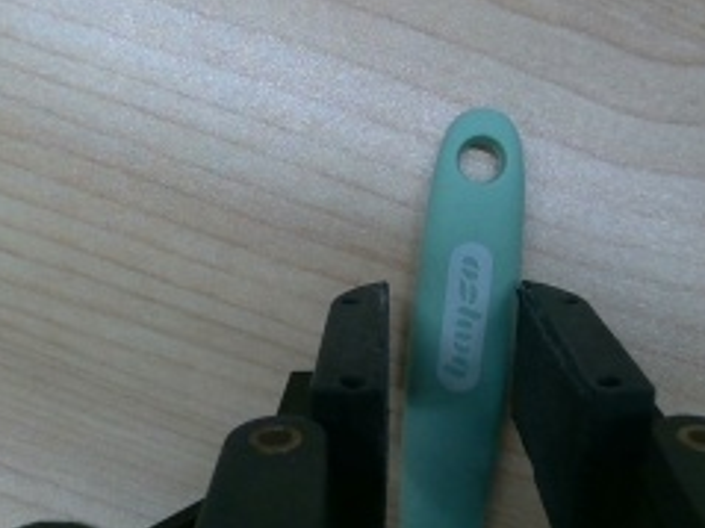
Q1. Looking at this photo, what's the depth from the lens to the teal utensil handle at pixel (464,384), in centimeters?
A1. 9.0 cm

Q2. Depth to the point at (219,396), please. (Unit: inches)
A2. 4.7 in

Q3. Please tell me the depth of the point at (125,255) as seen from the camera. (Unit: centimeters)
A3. 12.0 cm

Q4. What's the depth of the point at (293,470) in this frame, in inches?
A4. 2.5 in

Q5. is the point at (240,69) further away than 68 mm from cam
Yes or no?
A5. Yes

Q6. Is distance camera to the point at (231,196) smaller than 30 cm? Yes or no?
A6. Yes

